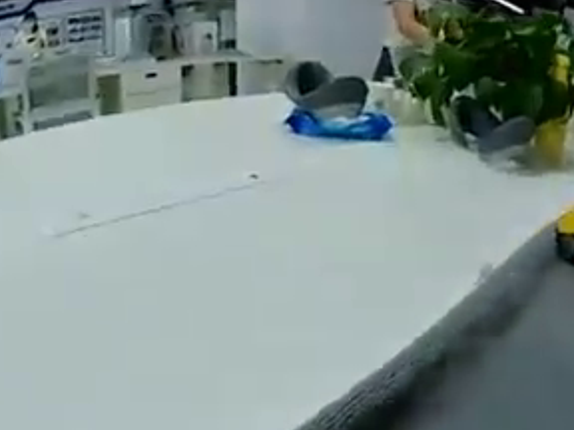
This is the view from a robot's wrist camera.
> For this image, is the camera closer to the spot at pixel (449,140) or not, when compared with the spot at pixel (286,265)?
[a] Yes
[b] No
b
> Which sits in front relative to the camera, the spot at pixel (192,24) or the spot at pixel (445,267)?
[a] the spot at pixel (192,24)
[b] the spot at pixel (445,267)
b
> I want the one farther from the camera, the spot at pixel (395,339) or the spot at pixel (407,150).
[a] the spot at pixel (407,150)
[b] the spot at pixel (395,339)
a
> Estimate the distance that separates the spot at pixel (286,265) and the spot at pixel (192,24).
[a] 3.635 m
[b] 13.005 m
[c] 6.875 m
a
